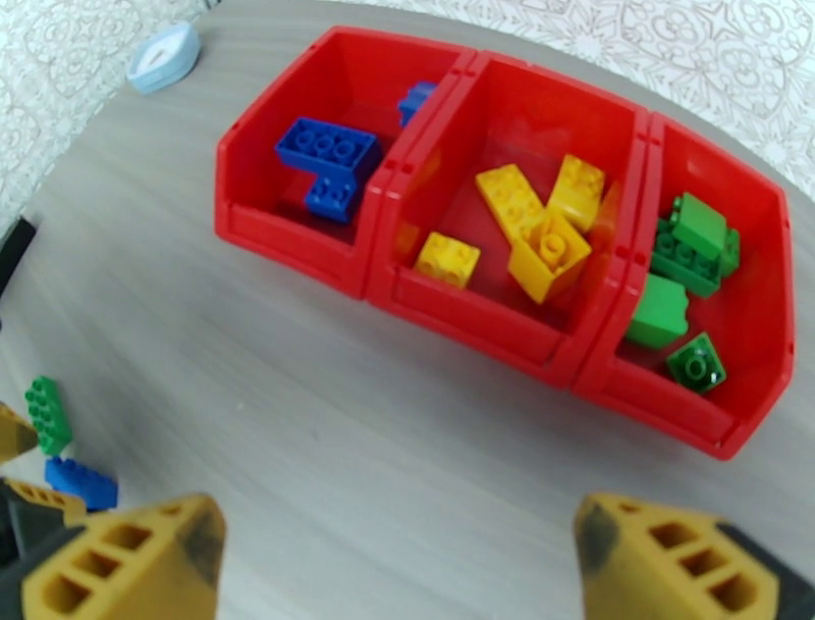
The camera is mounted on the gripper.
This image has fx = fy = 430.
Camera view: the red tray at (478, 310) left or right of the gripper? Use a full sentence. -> To bring the tool in line with the red tray at (478, 310), nudge it right.
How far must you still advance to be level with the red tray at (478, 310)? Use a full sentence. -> Only counting the approach direction, the red tray at (478, 310) is forward of the fingertip plane by 13 cm.
